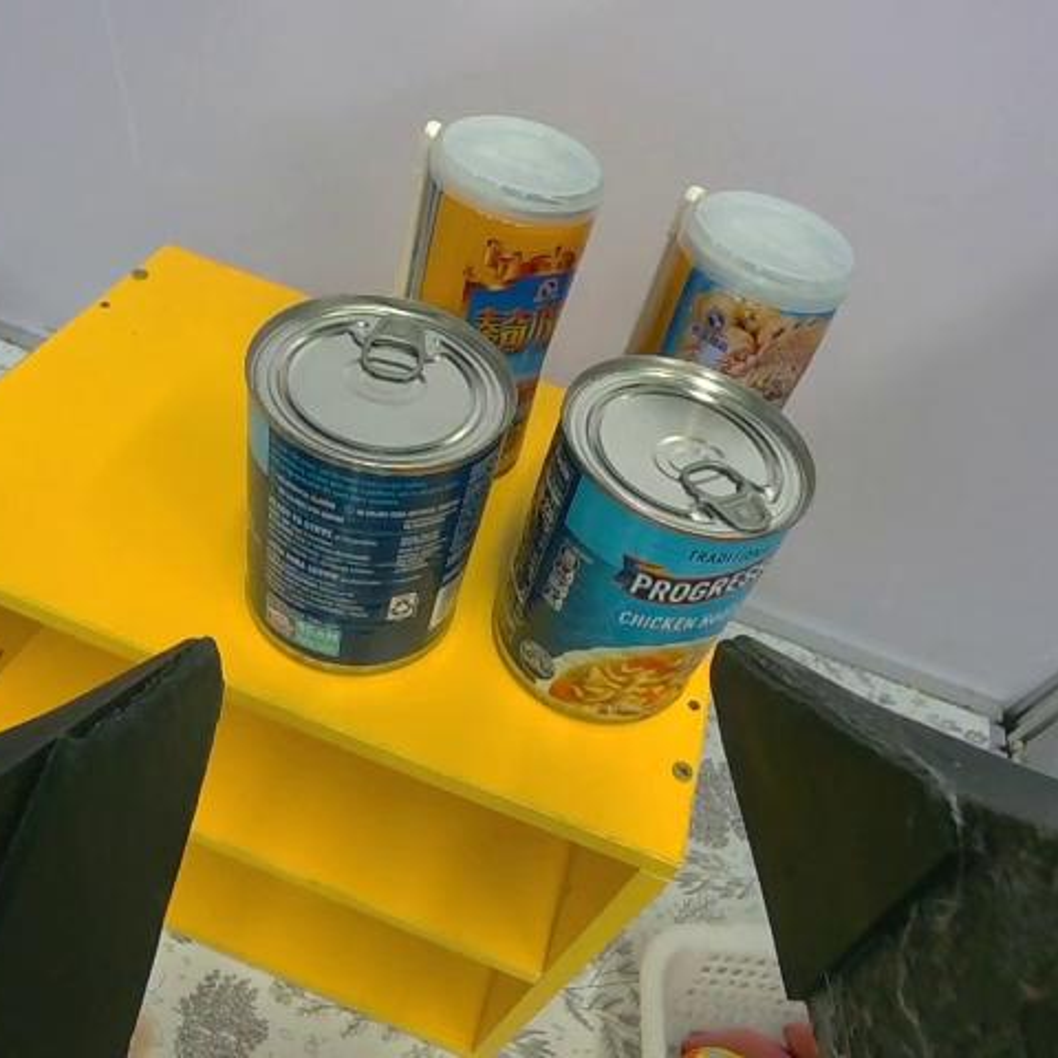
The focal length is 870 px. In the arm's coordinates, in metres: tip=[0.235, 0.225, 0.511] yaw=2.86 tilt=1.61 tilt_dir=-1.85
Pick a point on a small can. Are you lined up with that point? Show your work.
Small can: at (382, 402)
Going straight down, the gripper lands at: (378, 938)
Error right in the picture ≈ -0.017 m
Error up in the picture ≈ 0.127 m
Picture right, in the arm's axes = (cos(yaw), sin(yaw)) = (cos(2.86), sin(2.86)) = (-0.961, 0.278)
Picture up, in the arm's axes = (-sin(yaw), cos(yaw)) = (-0.278, -0.961)
Move = error right × picture right + error up × picture up = -0.017 × (-0.961, 0.278) + 0.127 × (-0.278, -0.961) = (-0.019, -0.127) m
Goal = tip + move = (0.235, 0.225) + (-0.019, -0.127) = (0.216, 0.098) m
Length of the move = √((-0.019)² + (-0.127)²) = 0.128 m
Lined up (within 0.02 m)? 0.128 ≥ 0.02, so no
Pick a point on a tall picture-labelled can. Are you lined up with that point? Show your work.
Tall picture-labelled can: at (510, 199)
Going straight down, the gripper lands at: (378, 938)
Error right in the picture ≈ 0.019 m
Error up in the picture ≈ 0.205 m
Picture right, in the arm's axes = (cos(yaw), sin(yaw)) = (cos(2.86), sin(2.86)) = (-0.961, 0.278)
Picture up, in the arm's axes = (-sin(yaw), cos(yaw)) = (-0.278, -0.961)
Move = error right × picture right + error up × picture up = 0.019 × (-0.961, 0.278) + 0.205 × (-0.278, -0.961) = (-0.075, -0.192) m
Goal = tip + move = (0.235, 0.225) + (-0.075, -0.192) = (0.160, 0.033) m
Length of the move = √((-0.075)² + (-0.192)²) = 0.206 m
Lined up (within 0.02 m)? 0.206 ≥ 0.02, so no
